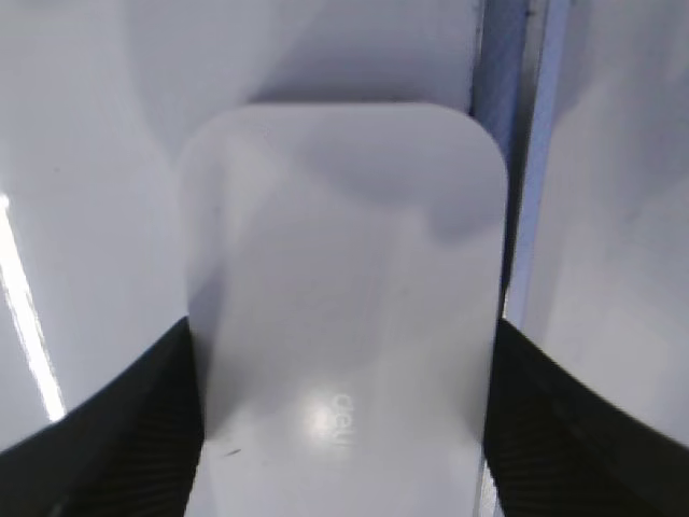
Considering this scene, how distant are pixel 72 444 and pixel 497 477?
7.7 centimetres

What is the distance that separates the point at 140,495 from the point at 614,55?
5.00 inches

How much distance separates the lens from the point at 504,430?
0.100 m

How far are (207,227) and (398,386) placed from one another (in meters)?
0.050

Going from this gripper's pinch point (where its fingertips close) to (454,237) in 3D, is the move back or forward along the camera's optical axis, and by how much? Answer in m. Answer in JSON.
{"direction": "back", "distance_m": 0.021}

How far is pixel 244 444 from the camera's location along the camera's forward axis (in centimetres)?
11.3

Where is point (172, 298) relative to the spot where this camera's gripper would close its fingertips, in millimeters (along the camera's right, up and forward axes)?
(-44, 10, 15)

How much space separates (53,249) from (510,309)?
11.8cm

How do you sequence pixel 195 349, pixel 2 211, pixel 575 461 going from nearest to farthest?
pixel 575 461 → pixel 195 349 → pixel 2 211

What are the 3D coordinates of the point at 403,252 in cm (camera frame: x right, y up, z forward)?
(1.1, -0.3, 10.0)

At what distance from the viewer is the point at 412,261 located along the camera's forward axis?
101mm

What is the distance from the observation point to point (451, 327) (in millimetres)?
104

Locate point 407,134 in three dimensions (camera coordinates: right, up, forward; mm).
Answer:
(11, 19, 95)

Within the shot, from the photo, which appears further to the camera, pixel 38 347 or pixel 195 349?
pixel 38 347

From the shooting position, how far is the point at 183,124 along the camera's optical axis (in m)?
0.117

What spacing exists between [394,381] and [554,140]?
0.069 m

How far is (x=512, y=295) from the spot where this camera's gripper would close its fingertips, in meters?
0.051

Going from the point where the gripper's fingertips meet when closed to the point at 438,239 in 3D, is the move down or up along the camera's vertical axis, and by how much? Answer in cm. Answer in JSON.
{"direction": "up", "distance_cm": 2.5}

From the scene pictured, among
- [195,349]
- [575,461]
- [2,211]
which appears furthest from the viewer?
[2,211]

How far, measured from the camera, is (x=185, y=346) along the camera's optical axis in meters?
0.103

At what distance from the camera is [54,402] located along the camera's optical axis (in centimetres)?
15.0

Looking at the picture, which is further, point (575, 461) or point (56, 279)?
point (56, 279)

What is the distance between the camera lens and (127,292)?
0.135m

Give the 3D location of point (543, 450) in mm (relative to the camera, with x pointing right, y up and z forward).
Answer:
(30, -33, 83)

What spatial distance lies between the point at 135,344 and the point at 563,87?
12.5 cm

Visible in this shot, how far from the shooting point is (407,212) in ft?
0.323
